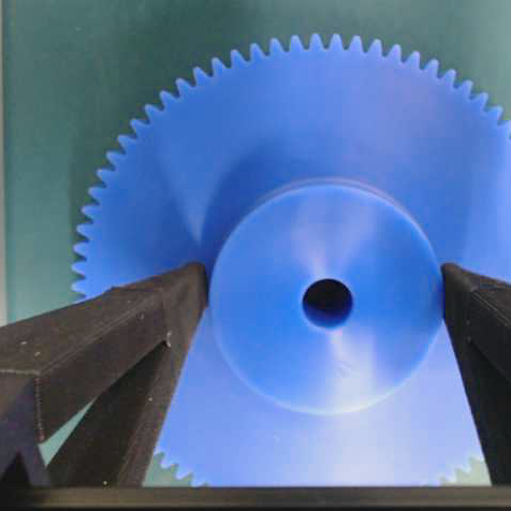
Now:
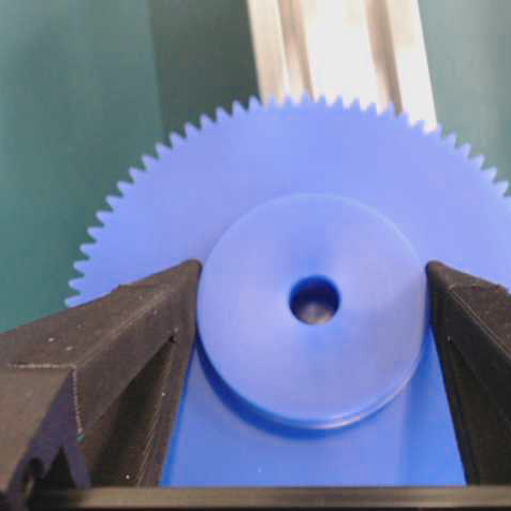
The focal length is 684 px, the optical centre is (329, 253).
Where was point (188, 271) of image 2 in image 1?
moved
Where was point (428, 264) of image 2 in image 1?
moved
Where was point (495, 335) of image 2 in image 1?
on the gripper
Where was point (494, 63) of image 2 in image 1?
out of view
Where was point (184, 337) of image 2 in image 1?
moved
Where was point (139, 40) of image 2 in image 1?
out of view
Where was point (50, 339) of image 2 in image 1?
on the gripper
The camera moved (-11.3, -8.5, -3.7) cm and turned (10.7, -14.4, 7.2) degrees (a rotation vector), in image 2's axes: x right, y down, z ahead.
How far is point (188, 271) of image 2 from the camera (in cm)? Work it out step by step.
Same point in image 1: it moved, so can't triangulate
Depth by eye: about 14.8 cm
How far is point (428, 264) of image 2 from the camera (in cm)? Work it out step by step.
Same point in image 1: it moved, so can't triangulate
Depth by eye: about 16.0 cm
